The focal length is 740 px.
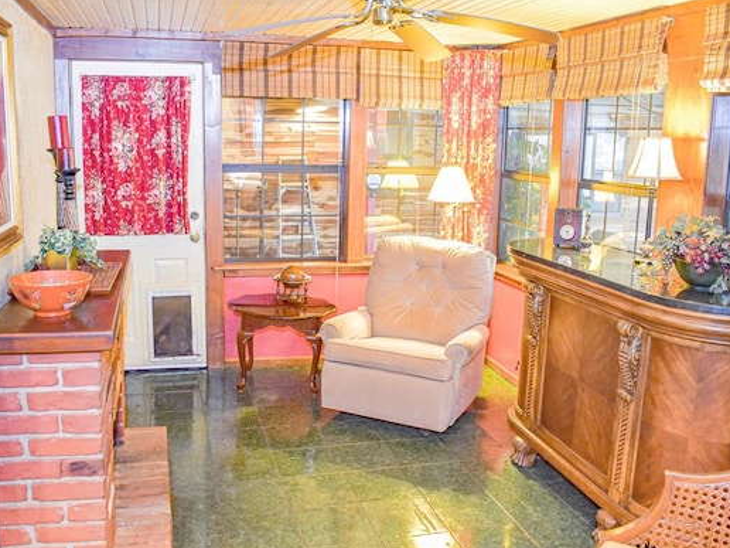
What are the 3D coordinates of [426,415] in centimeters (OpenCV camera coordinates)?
(33, 77, 406)

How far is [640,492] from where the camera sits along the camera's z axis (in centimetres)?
297

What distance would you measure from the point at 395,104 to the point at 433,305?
1.50 meters

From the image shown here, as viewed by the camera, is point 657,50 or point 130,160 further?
point 130,160

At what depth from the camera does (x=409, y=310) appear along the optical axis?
4.54 metres

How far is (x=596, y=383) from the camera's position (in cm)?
325

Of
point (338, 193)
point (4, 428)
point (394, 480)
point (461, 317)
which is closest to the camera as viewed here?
point (4, 428)

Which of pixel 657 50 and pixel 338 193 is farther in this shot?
pixel 338 193

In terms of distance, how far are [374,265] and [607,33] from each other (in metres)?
1.89

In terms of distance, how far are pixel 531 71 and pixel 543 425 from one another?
2.28 metres

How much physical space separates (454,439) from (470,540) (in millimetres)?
1021

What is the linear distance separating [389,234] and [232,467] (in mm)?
2389

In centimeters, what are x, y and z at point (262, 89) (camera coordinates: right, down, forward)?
(-68, -122, 487)

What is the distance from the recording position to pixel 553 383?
141 inches

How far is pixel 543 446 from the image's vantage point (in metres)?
3.61

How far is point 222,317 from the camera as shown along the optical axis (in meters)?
5.17

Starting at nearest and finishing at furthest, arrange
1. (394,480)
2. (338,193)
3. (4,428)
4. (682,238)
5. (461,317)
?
(4,428), (682,238), (394,480), (461,317), (338,193)

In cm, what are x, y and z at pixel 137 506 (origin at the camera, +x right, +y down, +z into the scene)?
(-88, 90, 287)

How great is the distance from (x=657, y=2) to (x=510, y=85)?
1480 mm

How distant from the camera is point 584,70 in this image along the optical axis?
419cm

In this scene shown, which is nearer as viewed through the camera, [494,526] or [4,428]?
[4,428]

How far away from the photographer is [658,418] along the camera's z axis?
2884mm

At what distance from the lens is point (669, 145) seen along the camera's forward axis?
11.3 ft
